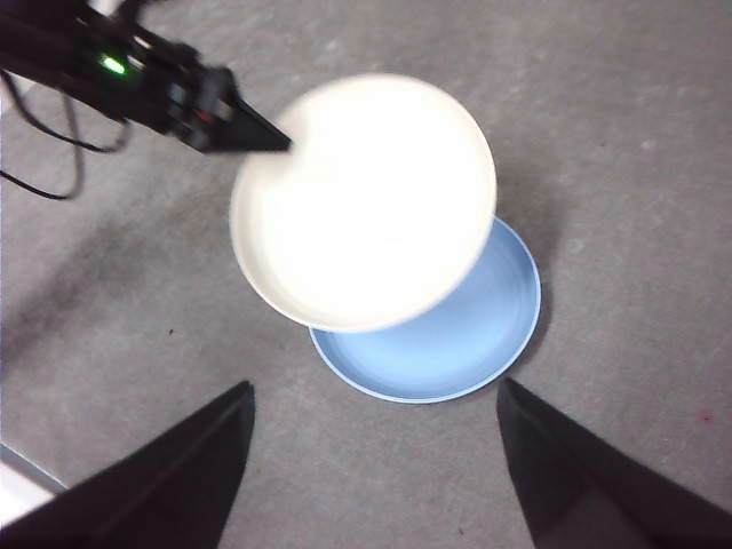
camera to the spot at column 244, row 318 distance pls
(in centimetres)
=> 48.8 centimeters.
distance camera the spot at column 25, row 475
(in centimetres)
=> 44.7 centimeters.
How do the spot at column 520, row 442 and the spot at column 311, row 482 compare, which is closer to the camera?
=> The spot at column 520, row 442.
